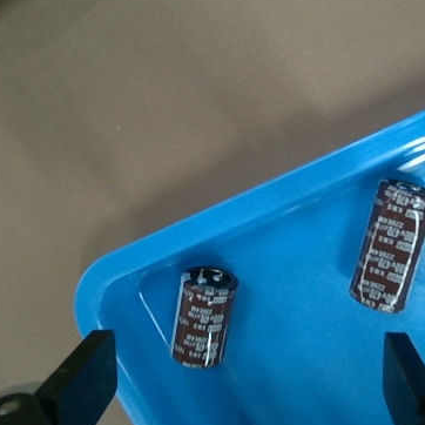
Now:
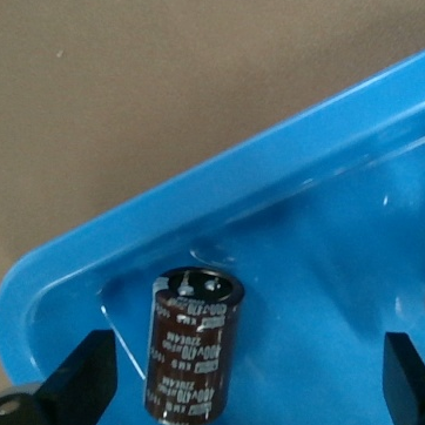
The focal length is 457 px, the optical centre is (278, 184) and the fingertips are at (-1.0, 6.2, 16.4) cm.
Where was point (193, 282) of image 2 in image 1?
[205, 276]
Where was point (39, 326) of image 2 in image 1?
[104, 303]
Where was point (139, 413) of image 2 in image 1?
[164, 364]
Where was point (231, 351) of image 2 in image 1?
[230, 318]
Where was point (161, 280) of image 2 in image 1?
[186, 274]
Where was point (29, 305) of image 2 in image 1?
[100, 290]
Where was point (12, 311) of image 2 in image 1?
[88, 293]
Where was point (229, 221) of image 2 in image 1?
[229, 238]
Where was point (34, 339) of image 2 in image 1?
[100, 311]
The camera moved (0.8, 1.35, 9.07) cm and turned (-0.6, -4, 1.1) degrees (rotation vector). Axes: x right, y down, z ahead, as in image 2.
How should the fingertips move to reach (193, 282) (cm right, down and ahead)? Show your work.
In image 1: (205, 276)
Lens distortion: small
Corrected for the turn = (205, 276) rotated by (0.6, 4, -1.1) degrees = (239, 271)
Disparity in x = 239 - 193 = 46 px
Pixels from centre = 239 - 278 = -39 px
Depth = (focal length · move right - pixels from centre · move ahead) / disparity = (457 · 0.8 - (-39) · 9.07) / 46 = (365.6 - (-353.73)) / 46 = 719.33 / 46 = 15.6 cm
Right of the camera = (x - centre x) · depth / focal length = (193 - 278) · 15.6 / 457 = -2.9 cm
Down from the camera = (y - centre y) · depth / focal length = (282 - 184) · 15.6 / 457 = 3.3 cm
Offset = (right, down, depth) - fingertips = (-2.9, 3.3, 15.6) - (-1.0, 6.2, 16.4) = (-1.9, -2.9, -0.8) cm
Is that point where the fingertips would close? no
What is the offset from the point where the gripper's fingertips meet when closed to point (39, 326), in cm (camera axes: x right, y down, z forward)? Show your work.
In image 1: (104, 303)
Lens distortion: small
Corrected for the turn = (104, 303) rotated by (0.6, 4, -1.1) degrees = (142, 298)
Disparity in x = 142 - 39 = 103 px
Pixels from centre = 142 - 278 = -136 px
Depth = (focal length · move right - pixels from centre · move ahead) / disparity = (457 · 0.8 - (-136) · 9.07) / 103 = (365.6 - (-1233.52)) / 103 = 1599.12 / 103 = 15.5 cm
Right of the camera = (x - centre x) · depth / focal length = (39 - 278) · 15.5 / 457 = -8.1 cm
Down from the camera = (y - centre y) · depth / focal length = (326 - 184) · 15.5 / 457 = 4.8 cm
Offset = (right, down, depth) - fingertips = (-8.1, 4.8, 15.5) - (-1.0, 6.2, 16.4) = (-7.1, -1.4, -0.9) cm
Is that point where the fingertips would close? no
